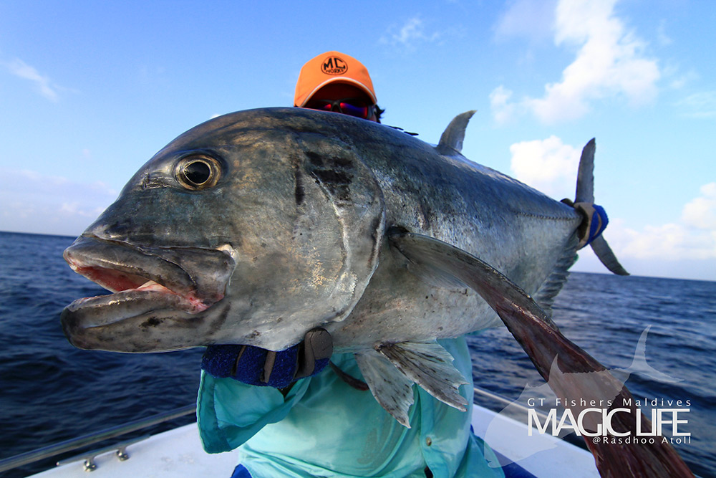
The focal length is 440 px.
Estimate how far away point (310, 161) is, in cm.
50.1
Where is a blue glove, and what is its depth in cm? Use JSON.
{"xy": [270, 360], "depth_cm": 52.3}
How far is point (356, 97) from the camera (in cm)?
108.8
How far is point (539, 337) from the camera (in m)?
0.409
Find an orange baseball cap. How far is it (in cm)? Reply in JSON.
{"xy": [331, 74], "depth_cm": 105.3}
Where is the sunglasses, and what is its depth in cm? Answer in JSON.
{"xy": [344, 107], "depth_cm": 103.1}
